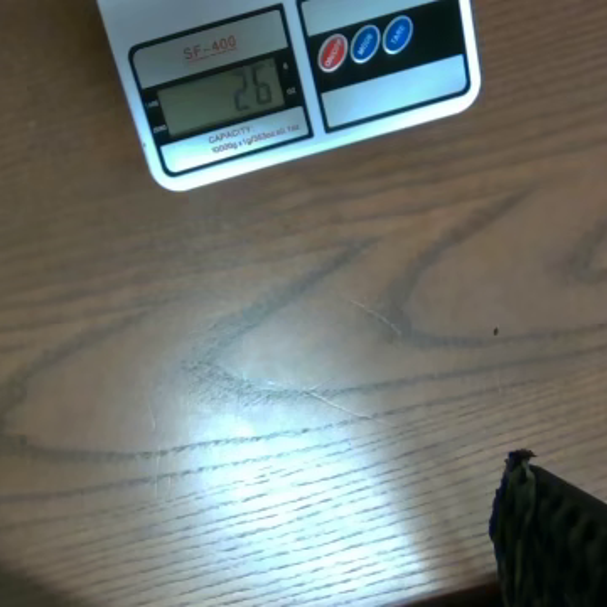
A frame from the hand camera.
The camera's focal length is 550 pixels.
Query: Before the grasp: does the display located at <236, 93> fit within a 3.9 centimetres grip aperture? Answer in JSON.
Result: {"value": true}
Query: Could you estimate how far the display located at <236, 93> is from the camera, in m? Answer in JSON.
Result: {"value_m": 0.234}
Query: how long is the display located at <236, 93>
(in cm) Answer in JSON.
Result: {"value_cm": 5.1}
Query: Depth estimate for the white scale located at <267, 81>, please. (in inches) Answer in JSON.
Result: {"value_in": 9.2}
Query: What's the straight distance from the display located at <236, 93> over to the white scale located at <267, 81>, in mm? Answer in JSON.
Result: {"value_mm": 14}
